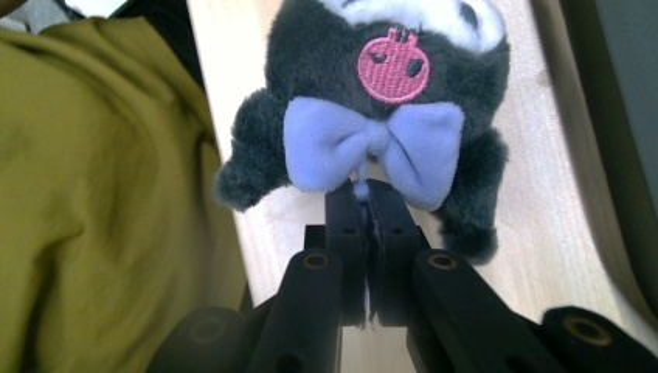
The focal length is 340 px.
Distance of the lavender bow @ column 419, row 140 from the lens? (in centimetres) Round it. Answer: I'd estimate 8 centimeters.
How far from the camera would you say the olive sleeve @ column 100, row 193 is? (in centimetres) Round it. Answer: The camera is 22 centimeters from the olive sleeve @ column 100, row 193.
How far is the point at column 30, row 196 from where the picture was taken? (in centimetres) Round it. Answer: 22 centimeters, roughly.
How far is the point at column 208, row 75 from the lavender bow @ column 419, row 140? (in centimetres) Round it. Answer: They're about 14 centimeters apart.
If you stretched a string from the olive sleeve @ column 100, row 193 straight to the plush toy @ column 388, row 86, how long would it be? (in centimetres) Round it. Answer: My estimate is 22 centimeters.
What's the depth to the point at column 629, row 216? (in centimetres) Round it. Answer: 11 centimeters.
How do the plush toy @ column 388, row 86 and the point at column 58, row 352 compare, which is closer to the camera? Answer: The plush toy @ column 388, row 86, I think.
